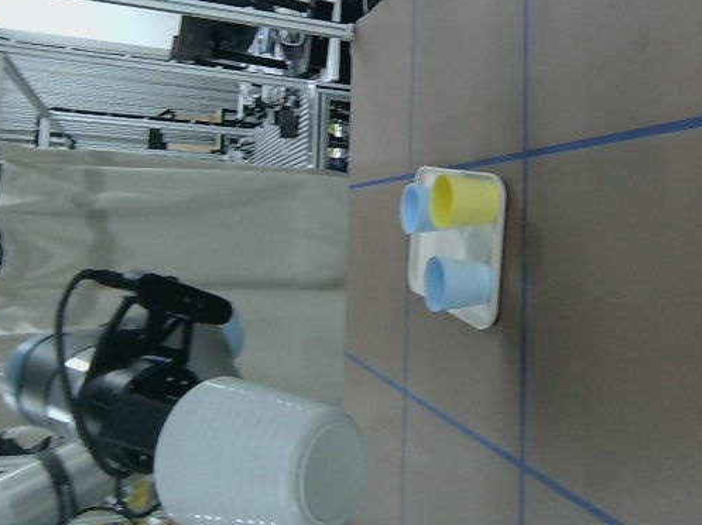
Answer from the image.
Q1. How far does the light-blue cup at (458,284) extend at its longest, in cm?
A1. About 9.3 centimeters.

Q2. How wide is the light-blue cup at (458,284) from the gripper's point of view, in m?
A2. About 0.064 meters.

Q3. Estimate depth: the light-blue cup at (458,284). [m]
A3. About 0.867 meters.

